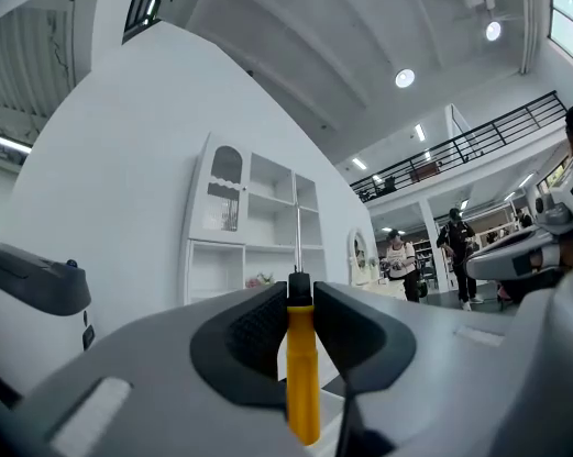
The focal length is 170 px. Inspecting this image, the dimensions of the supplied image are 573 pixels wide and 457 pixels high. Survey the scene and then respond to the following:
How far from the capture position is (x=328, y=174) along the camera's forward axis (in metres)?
2.144

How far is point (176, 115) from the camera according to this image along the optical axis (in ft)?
3.053

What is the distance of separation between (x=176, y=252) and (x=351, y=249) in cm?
177.3

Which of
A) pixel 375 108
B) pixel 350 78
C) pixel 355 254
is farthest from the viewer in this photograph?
pixel 375 108

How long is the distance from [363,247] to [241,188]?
6.493 ft

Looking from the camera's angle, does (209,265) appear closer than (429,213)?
Yes

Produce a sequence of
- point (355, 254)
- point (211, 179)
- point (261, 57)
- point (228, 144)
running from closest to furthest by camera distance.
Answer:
1. point (211, 179)
2. point (228, 144)
3. point (355, 254)
4. point (261, 57)

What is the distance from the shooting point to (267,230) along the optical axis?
1283 mm

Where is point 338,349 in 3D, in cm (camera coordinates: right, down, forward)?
(3.0, 7.4, 8.8)

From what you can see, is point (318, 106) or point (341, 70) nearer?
point (341, 70)

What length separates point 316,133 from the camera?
4699mm

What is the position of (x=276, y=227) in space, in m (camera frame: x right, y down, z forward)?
(-0.078, -0.004, 1.314)

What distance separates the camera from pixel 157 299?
2.416 ft

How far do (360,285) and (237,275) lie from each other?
144.9 centimetres

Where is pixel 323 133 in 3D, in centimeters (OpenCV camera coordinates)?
(123.5, -317.4, 490.0)

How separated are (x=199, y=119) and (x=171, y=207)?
74.5cm

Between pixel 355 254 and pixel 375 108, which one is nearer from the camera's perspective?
pixel 355 254

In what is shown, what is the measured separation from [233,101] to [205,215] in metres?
1.291

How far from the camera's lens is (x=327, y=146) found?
16.835 ft

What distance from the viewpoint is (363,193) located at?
4.595 meters

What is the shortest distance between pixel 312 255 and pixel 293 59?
14.882 feet

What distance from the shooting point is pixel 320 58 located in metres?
2.762

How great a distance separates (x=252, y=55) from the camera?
2.685 metres
